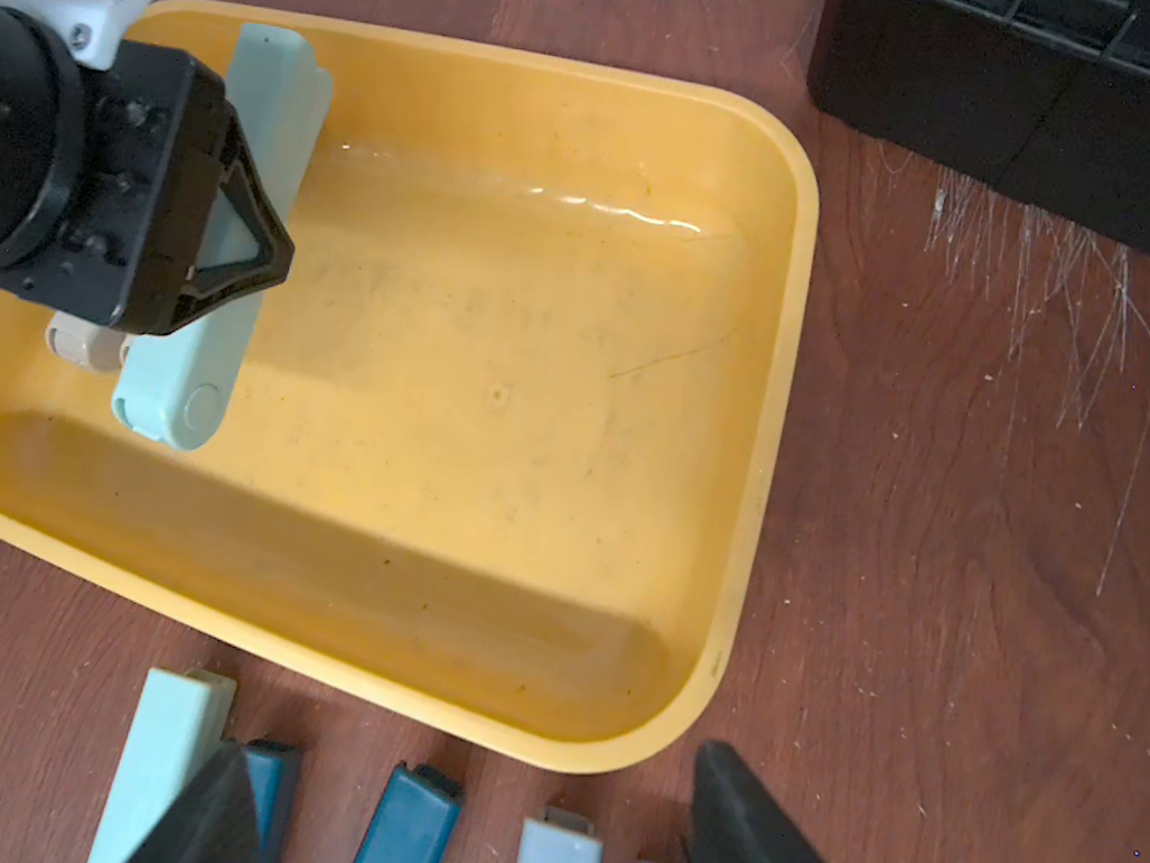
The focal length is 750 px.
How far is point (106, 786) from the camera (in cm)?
30.7
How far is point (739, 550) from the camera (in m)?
0.240
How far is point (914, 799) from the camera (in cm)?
27.3
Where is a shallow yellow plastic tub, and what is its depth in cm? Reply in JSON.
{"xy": [464, 510], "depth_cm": 32.9}
